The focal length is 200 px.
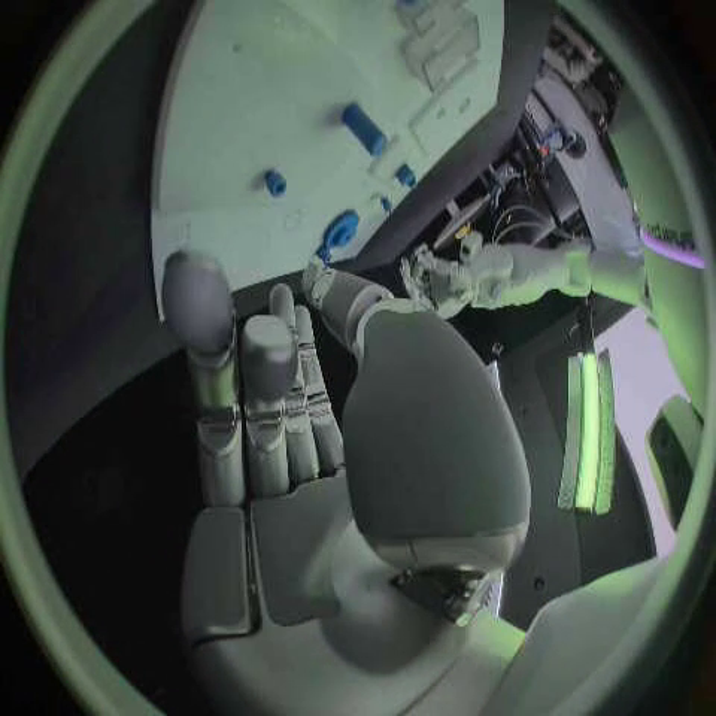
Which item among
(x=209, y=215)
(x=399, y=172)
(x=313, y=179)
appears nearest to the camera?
(x=209, y=215)

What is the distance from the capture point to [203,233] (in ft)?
0.404

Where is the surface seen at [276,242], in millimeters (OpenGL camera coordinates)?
(-89, 106, -208)

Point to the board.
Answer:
(285, 121)

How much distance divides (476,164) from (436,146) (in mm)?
348

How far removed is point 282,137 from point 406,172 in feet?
0.625

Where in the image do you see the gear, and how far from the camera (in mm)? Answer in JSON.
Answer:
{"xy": [339, 233], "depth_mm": 270}

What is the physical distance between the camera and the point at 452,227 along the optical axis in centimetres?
142.6

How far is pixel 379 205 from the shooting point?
299 millimetres

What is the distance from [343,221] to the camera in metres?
0.254

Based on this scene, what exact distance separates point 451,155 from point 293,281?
366mm

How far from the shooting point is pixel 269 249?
0.686 feet

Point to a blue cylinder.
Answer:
(363, 130)

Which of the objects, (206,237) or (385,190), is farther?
(385,190)

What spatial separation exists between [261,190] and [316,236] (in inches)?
5.04

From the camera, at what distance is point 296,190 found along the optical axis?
0.531 ft

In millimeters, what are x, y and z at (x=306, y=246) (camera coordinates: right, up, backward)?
(-66, 124, -264)

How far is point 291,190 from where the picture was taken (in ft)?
0.519

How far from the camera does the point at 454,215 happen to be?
1.335 meters

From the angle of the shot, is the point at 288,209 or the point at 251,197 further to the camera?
the point at 288,209
